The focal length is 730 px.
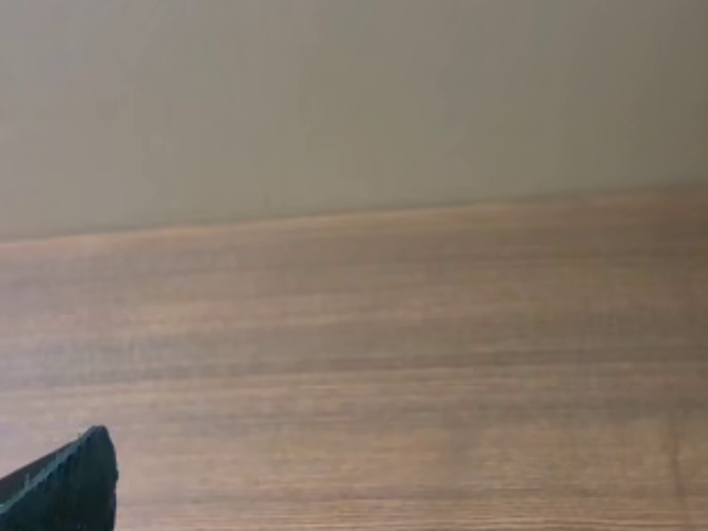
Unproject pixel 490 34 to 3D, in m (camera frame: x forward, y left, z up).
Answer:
(0.553, -0.108, 0.183)

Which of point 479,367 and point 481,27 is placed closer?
point 479,367

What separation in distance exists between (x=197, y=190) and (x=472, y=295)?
29.7cm

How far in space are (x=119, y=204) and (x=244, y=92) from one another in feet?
0.553

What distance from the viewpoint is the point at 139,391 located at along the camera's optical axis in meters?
0.470

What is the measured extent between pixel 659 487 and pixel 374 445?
0.143 m

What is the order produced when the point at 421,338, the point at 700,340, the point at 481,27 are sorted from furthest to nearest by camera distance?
1. the point at 481,27
2. the point at 421,338
3. the point at 700,340

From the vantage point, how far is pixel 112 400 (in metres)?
0.466

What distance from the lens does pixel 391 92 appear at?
0.592 metres

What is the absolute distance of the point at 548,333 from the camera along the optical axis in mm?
440

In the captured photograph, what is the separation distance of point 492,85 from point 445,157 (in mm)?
75

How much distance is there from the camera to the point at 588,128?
576 millimetres

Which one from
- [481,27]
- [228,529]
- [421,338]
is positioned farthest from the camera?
[481,27]

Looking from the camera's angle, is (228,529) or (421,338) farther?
(421,338)

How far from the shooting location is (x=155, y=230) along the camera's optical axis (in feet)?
2.269

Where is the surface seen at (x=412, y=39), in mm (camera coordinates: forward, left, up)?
(567, -47, 181)

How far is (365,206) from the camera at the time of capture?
65.1cm

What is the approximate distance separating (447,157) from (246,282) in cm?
19.6

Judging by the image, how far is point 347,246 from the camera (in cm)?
59.4

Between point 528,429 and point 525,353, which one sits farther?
point 525,353

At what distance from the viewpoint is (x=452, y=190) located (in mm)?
628

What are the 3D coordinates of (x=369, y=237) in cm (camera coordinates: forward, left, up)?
(60.4, -1.5, 2.4)

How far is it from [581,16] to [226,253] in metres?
0.346
